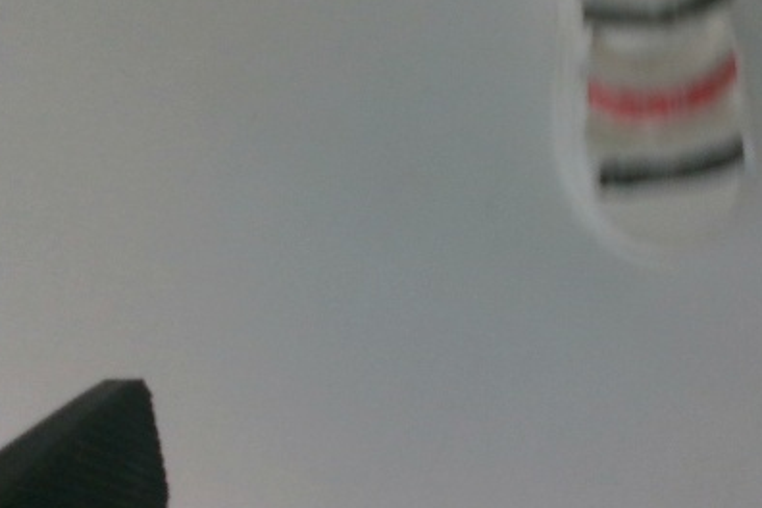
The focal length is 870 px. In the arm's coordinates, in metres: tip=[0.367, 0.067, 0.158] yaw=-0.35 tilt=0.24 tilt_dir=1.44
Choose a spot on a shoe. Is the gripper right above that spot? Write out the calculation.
Shoe: at (660, 79)
Going straight down, the gripper lands at: (509, 232)
Error right in the image ≈ 0.047 m
Error up in the image ≈ 0.045 m
Image right, in the arm's axes = (cos(yaw), sin(yaw)) = (cos(-0.35), sin(-0.35)) = (0.939, -0.343)
Image up, in the arm's axes = (-sin(yaw), cos(yaw)) = (0.343, 0.939)
Move = error right × image right + error up × image up = 0.047 × (0.939, -0.343) + 0.045 × (0.343, 0.939) = (0.060, 0.026) m
New position = tip + move = (0.367, 0.067) + (0.060, 0.026) = (0.427, 0.093) m
Distance to move = √(0.060² + 0.026²) = 0.065 m
Lined up (within 0.02 m)? 0.065 ≥ 0.02, so no
